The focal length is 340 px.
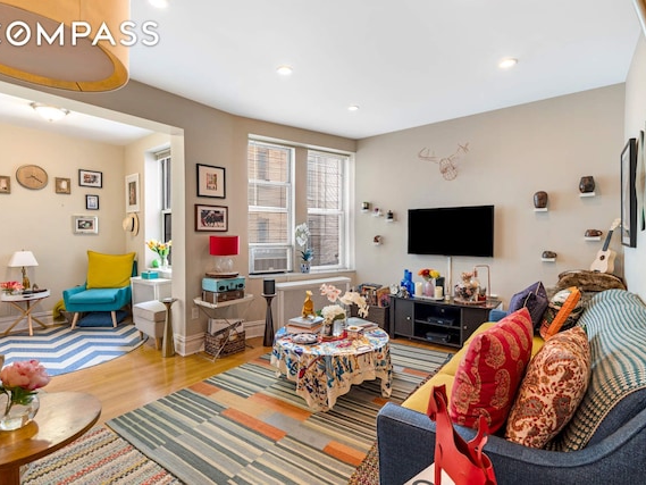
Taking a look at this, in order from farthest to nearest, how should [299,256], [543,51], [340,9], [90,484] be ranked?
1. [299,256]
2. [543,51]
3. [340,9]
4. [90,484]

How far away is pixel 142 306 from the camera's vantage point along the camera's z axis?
3.86 metres

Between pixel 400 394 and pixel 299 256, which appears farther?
pixel 299 256

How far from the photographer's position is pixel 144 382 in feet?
9.75

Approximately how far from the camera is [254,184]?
4.52 m

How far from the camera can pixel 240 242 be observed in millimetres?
4116

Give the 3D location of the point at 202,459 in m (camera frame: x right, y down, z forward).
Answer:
(-0.70, 1.25, 1.97)

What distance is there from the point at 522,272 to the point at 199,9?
12.5 ft

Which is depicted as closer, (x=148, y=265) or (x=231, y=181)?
(x=231, y=181)

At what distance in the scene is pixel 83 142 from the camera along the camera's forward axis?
16.8 feet

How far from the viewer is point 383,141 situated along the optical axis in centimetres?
489

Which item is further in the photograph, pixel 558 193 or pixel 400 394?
pixel 558 193

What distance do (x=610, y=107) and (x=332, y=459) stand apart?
387 centimetres

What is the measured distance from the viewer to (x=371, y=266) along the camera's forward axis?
16.6 ft

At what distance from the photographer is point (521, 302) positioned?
258 centimetres

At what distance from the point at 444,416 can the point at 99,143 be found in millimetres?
6209

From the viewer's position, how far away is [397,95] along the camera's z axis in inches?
138

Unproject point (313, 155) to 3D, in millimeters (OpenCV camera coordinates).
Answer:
(-137, -1281, 5011)

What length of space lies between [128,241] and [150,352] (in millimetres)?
2475

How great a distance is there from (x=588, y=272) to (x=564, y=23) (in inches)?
79.9

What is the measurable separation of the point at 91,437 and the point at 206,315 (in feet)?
5.70

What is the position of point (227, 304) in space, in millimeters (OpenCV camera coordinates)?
(-1012, 661, 3610)

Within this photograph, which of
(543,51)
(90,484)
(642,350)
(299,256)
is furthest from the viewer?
(299,256)
